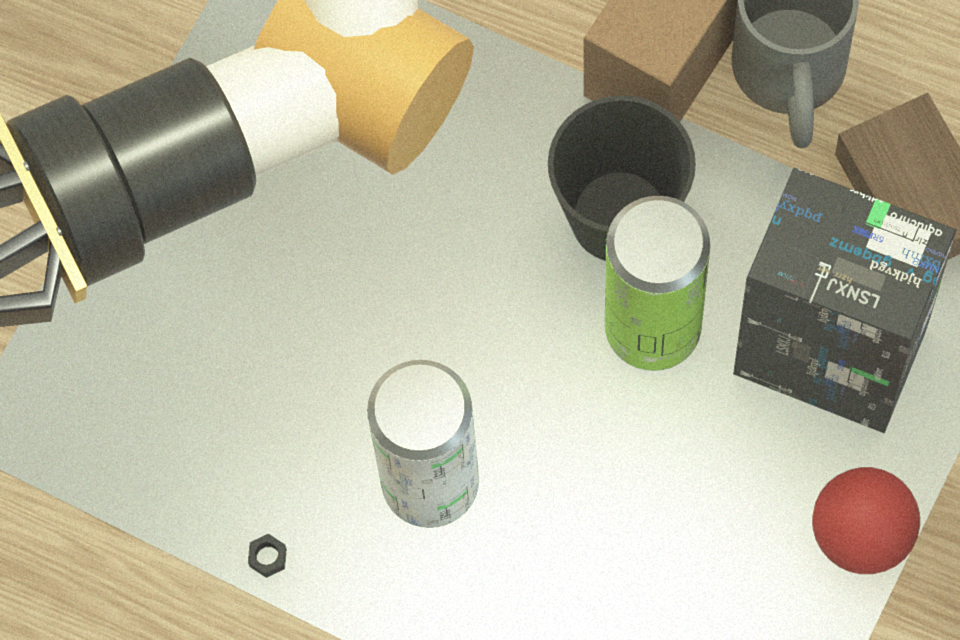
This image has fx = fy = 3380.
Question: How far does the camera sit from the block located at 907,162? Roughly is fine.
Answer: 1.8 metres

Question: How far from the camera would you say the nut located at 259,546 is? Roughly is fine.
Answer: 1.8 metres

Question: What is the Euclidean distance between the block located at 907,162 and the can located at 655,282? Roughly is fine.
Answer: 0.2 metres

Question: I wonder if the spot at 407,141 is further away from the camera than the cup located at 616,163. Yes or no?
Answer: no

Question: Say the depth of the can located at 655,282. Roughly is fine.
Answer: 1.7 metres

